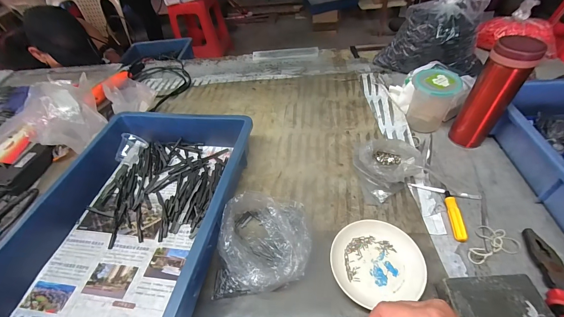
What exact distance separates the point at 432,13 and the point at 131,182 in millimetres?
724

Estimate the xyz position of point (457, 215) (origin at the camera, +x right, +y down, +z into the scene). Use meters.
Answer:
(0.264, 0.086, 0.388)

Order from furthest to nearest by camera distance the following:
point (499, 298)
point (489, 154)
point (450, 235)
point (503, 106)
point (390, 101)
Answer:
point (390, 101) → point (489, 154) → point (503, 106) → point (450, 235) → point (499, 298)

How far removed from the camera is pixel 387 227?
381mm

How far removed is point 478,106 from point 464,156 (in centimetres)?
9.3

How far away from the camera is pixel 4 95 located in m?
0.747

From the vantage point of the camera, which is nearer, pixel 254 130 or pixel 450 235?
pixel 450 235

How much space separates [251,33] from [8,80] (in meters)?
2.061

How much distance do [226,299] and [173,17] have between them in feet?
6.420

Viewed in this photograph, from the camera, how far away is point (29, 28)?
0.816m

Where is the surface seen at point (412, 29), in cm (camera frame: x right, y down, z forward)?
(30.0, -29.6, 59.4)

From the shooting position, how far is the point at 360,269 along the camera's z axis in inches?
13.98

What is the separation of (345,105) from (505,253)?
1.286 feet

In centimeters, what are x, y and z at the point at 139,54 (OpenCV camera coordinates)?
(-66.0, -48.1, 119.7)

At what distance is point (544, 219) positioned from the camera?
0.390 m

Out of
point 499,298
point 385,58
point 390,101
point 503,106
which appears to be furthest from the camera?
point 385,58

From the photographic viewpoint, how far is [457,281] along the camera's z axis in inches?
12.35

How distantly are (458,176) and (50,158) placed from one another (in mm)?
805

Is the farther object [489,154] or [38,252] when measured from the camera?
[489,154]

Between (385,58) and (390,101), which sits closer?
(390,101)

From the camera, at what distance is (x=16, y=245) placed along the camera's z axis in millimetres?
361

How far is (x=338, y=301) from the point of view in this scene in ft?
1.111

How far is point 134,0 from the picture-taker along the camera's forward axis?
1.761m
